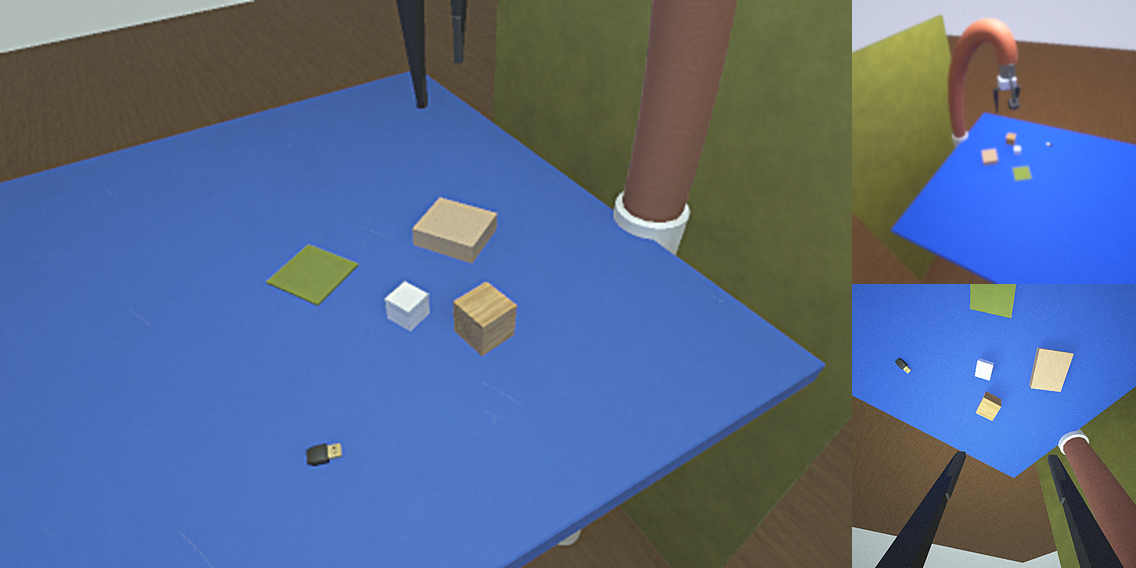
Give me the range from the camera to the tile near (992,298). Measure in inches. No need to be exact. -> 10
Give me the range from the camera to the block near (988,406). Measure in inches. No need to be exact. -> 13
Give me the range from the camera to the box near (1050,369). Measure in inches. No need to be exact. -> 11
